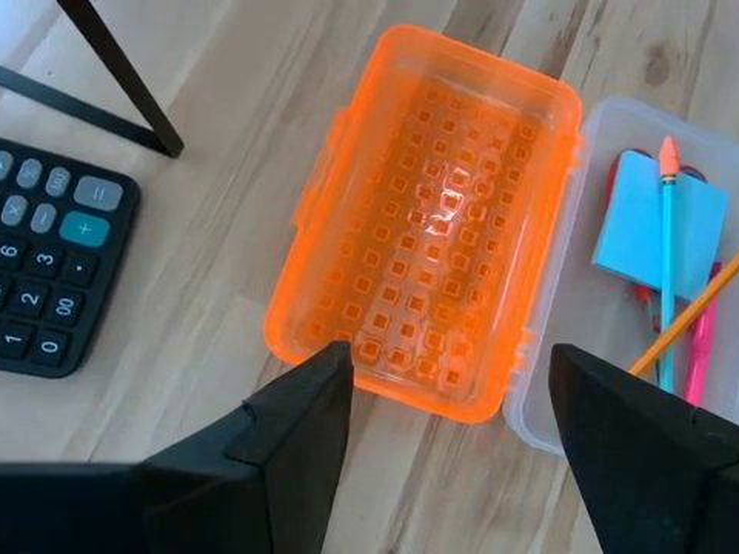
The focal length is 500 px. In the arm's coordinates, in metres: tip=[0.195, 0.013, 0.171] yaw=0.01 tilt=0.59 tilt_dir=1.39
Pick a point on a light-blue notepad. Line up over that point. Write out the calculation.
Light-blue notepad: pixel (653, 230)
Spot straight below the gripper: (395, 386)
Error right in the picture ≈ 0.158 m
Error up in the picture ≈ 0.094 m
Picture right, in the arm's axes = (cos(yaw), sin(yaw)) = (cos(0.01), sin(0.01)) = (1.000, 0.010)
Picture up, in the arm's axes = (-sin(yaw), cos(yaw)) = (-0.010, 1.000)
Move = error right · picture right + error up · picture up = 0.158 · (1.000, 0.010) + 0.094 · (-0.010, 1.000) = (0.157, 0.096) m
Target = tip + move = (0.195, 0.013) + (0.157, 0.096) = (0.352, 0.109) m
Distance to move = √(0.157² + 0.096²) = 0.184 m
Lined up to begin with (within 0.02 m)? 0.184 ≥ 0.02, so no
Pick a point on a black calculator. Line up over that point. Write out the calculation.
Black calculator: pixel (5, 248)
Spot straight below the gripper: (395, 386)
Error right in the picture ≈ -0.210 m
Error up in the picture ≈ 0.071 m
Picture right, in the arm's axes = (cos(yaw), sin(yaw)) = (cos(0.01), sin(0.01)) = (1.000, 0.010)
Picture up, in the arm's axes = (-sin(yaw), cos(yaw)) = (-0.010, 1.000)
Move = error right · picture right + error up · picture up = -0.210 · (1.000, 0.010) + 0.071 · (-0.010, 1.000) = (-0.211, 0.069) m
Target = tip + move = (0.195, 0.013) + (-0.211, 0.069) = (-0.016, 0.082) m
Distance to move = √((-0.211)² + 0.069²) = 0.222 m
Lined up to begin with (within 0.02 m)? 0.222 ≥ 0.02, so no
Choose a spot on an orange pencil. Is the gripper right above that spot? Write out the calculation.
Orange pencil: pixel (721, 285)
Spot straight below the gripper: (395, 386)
Error right in the picture ≈ 0.195 m
Error up in the picture ≈ 0.059 m
Picture right, in the arm's axes = (cos(yaw), sin(yaw)) = (cos(0.01), sin(0.01)) = (1.000, 0.010)
Picture up, in the arm's axes = (-sin(yaw), cos(yaw)) = (-0.010, 1.000)
Move = error right · picture right + error up · picture up = 0.195 · (1.000, 0.010) + 0.059 · (-0.010, 1.000) = (0.194, 0.061) m
Target = tip + move = (0.195, 0.013) + (0.194, 0.061) = (0.389, 0.074) m
Distance to move = √(0.194² + 0.061²) = 0.203 m
Lined up (within 0.02 m)? 0.203 ≥ 0.02, so no
